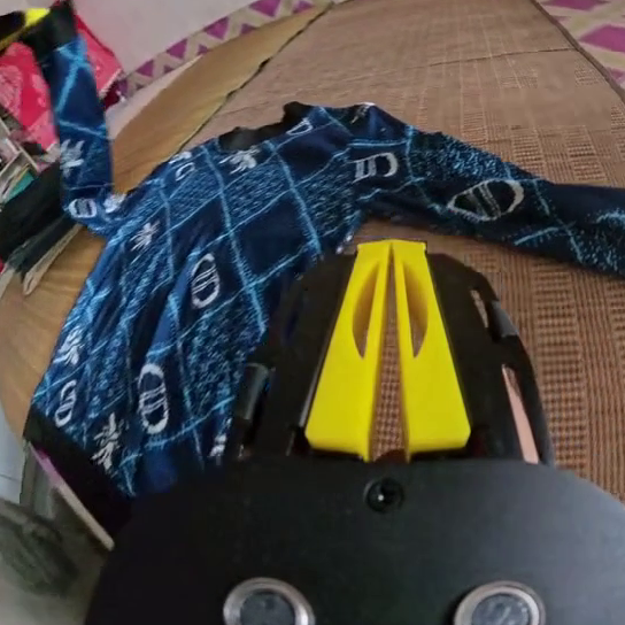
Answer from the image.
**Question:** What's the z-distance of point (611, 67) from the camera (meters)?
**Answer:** 0.268 meters.

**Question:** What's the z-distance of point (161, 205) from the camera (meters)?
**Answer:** 0.601 meters.

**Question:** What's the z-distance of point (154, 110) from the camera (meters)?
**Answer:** 1.200 meters.

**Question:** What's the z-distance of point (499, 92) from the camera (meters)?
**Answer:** 0.345 meters.

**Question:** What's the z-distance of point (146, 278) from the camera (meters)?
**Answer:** 0.498 meters.

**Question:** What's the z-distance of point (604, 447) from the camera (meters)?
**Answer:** 0.152 meters.

